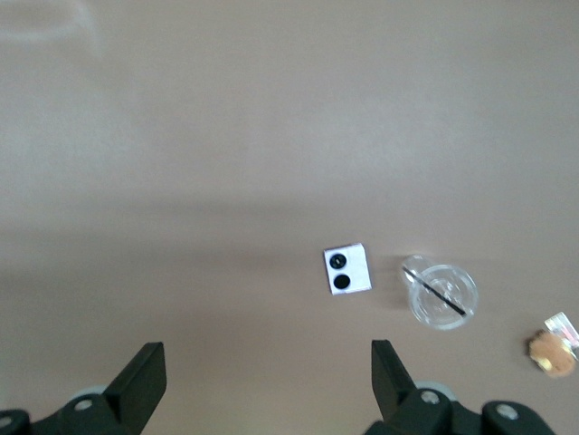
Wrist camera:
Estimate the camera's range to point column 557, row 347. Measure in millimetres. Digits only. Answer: 632
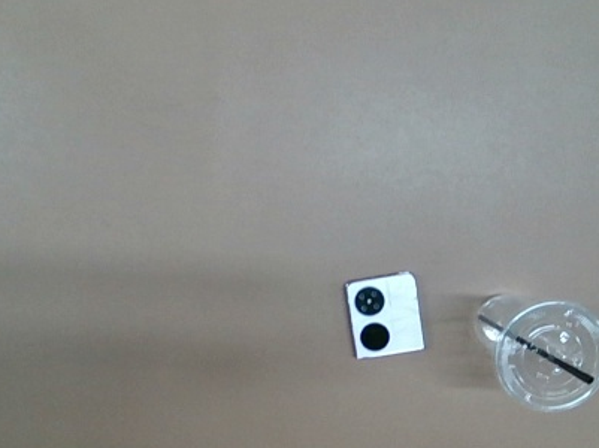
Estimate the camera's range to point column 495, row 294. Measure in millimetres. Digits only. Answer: 629
